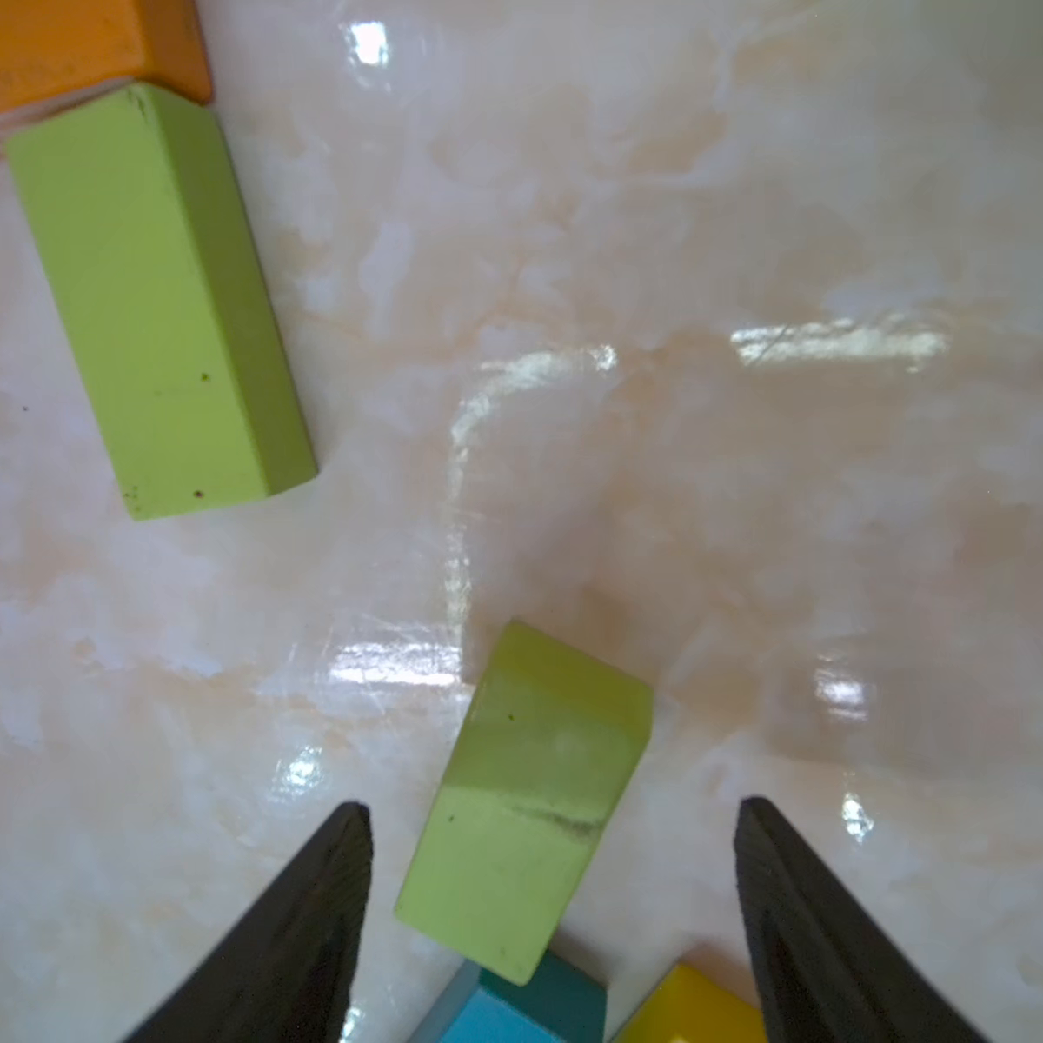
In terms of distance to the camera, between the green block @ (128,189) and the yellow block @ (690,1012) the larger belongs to the yellow block.
